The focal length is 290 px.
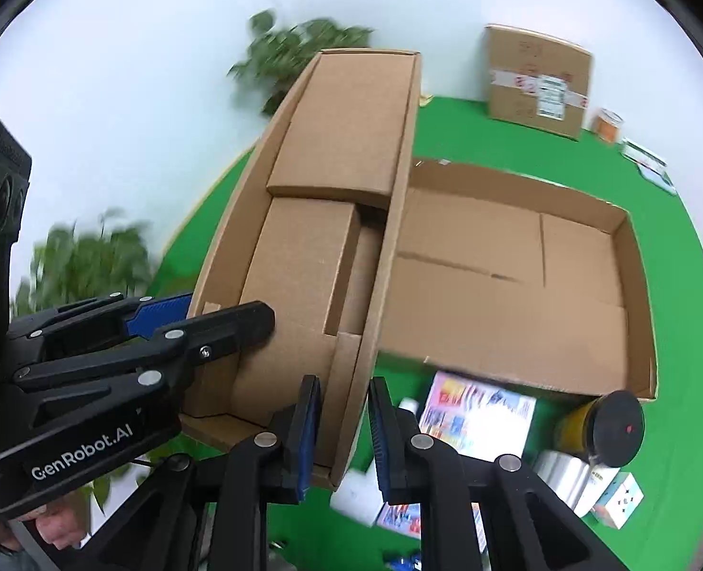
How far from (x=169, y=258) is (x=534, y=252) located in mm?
748

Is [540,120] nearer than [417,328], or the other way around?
[417,328]

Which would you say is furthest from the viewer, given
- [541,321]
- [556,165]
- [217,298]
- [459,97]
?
[459,97]

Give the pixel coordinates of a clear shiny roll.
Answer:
[563,476]

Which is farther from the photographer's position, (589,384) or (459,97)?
(459,97)

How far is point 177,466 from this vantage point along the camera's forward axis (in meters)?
0.051

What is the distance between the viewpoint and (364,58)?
14.7cm

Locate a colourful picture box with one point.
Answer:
(477, 414)

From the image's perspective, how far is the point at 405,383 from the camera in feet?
1.170

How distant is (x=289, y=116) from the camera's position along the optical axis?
14.2 cm

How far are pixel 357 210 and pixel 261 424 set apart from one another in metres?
0.108

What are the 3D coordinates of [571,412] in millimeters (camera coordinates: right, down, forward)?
(293, 160, 279)

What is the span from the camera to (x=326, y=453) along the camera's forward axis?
10.0 centimetres

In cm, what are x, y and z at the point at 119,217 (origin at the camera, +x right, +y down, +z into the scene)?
(-50.6, -16.0, 48.7)

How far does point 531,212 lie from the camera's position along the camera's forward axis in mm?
451

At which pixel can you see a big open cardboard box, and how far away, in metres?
(510,281), 0.395 metres

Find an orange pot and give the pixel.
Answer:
[607,121]

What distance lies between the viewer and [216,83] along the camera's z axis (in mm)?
593

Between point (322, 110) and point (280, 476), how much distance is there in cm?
16.5

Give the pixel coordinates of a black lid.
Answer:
(616, 427)

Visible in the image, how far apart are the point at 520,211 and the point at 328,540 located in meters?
0.592

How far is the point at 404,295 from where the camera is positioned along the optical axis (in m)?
0.419

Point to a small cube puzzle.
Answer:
(622, 500)
